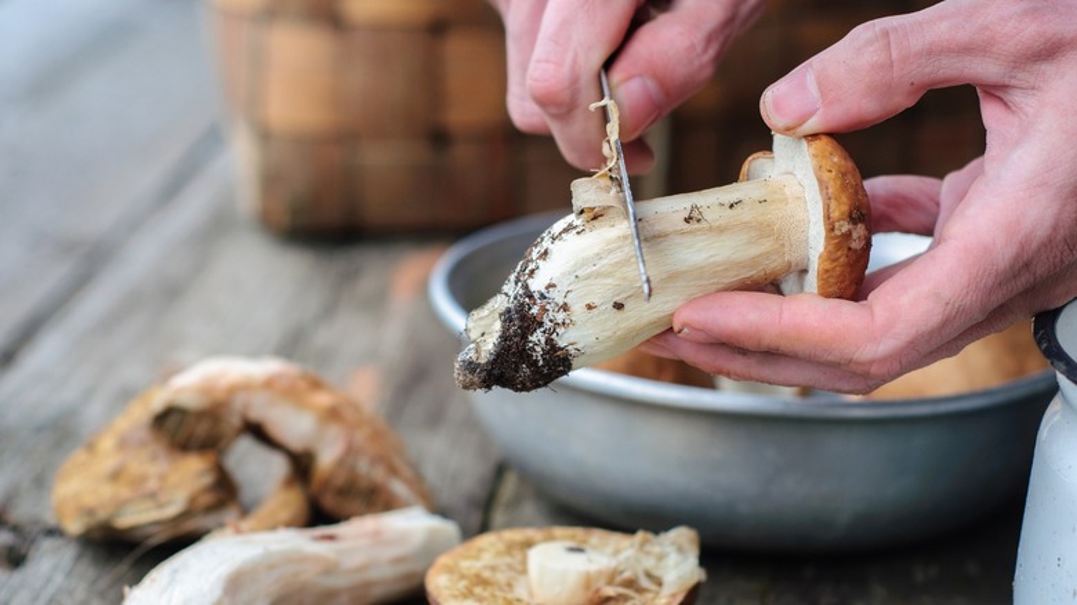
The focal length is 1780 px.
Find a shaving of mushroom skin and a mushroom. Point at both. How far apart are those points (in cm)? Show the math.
Shaving of mushroom skin: at (606, 173), depth ~ 52.1 cm
Mushroom: at (684, 263), depth ~ 52.6 cm
Gap in the image plane ~ 3.5 cm
Depth gap = 52.6 - 52.1 = 0.5 cm
Distance = sqrt(gap in the image plane**2 + depth gap**2) = sqrt(3.5**2 + 0.5**2) = 3.5 cm
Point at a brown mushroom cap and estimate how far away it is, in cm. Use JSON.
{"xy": [826, 205], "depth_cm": 51.5}
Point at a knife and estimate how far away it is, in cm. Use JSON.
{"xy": [626, 195], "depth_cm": 51.2}
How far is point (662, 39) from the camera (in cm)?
59.2
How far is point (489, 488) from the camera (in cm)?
72.4
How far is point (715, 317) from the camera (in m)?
0.51
